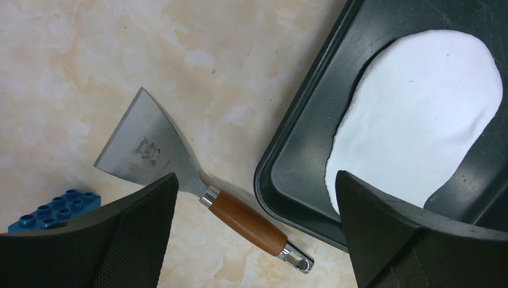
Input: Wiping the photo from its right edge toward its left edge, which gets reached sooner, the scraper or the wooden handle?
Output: The wooden handle
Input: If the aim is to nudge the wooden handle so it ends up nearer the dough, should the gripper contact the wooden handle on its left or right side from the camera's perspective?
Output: Left
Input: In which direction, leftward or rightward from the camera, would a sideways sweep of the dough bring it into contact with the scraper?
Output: Leftward
